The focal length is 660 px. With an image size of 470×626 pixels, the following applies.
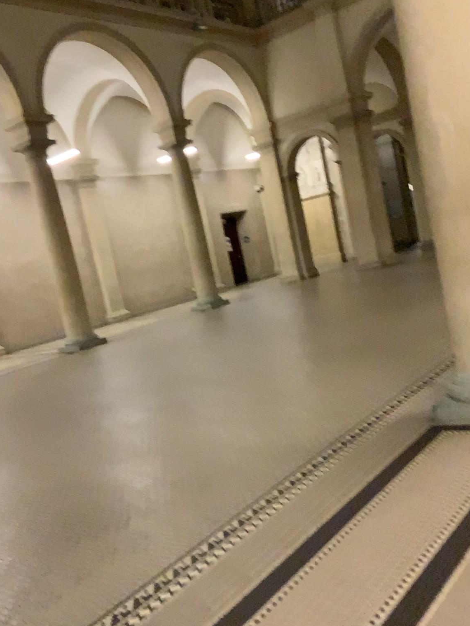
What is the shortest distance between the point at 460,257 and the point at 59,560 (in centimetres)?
287

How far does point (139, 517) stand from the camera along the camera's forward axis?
370cm

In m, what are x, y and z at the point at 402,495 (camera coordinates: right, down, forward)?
(0.82, 0.90, 3.23)

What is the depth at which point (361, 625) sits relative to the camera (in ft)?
7.39

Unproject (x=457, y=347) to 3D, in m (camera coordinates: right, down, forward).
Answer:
(1.40, 0.22, 4.16)

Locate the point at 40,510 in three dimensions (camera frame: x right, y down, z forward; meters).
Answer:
(-1.22, 1.25, 4.11)

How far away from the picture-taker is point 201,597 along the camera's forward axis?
268cm

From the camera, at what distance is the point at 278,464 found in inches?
160

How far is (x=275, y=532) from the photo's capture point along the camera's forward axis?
10.5ft

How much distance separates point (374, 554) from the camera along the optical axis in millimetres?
2723

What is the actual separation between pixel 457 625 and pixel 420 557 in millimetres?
457

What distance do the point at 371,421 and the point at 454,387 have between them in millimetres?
670

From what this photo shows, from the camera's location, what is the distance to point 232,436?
15.5ft

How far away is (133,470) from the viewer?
14.8 ft

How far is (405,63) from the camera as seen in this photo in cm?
405
